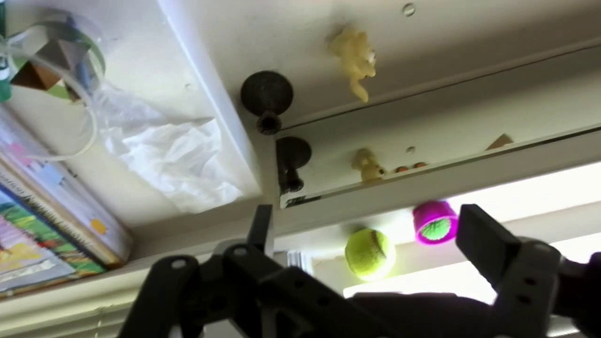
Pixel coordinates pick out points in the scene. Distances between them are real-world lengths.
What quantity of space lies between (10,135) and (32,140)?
2.5 cm

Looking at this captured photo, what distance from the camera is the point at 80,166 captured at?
17.24 inches

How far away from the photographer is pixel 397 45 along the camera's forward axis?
1.914 feet

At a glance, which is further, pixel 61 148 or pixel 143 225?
pixel 143 225

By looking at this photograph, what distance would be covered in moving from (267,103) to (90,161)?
0.312 metres

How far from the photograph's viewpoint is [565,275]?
0.358 ft

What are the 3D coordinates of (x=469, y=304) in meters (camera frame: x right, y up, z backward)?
(0.044, -0.036, -0.092)

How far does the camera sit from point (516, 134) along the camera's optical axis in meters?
0.765

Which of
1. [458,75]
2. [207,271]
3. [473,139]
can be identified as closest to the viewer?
[207,271]

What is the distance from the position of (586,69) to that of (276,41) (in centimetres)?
58.8

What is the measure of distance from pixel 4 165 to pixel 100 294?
24.0 cm

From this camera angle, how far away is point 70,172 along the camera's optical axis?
436 mm

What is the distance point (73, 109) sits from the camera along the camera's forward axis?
381 mm

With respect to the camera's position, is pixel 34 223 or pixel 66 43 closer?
pixel 66 43

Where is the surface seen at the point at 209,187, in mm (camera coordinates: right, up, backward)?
(-121, -20, -446)

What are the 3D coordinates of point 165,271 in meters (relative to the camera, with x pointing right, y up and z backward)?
(-0.041, -0.030, -0.103)

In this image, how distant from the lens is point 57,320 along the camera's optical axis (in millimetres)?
525

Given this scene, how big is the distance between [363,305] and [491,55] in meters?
0.655

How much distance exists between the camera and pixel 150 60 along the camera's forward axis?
34.6 centimetres

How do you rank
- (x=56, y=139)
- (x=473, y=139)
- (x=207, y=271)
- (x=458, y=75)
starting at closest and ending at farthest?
(x=207, y=271)
(x=56, y=139)
(x=458, y=75)
(x=473, y=139)

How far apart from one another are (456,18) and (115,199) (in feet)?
1.935

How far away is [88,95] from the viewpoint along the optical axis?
28.4 cm
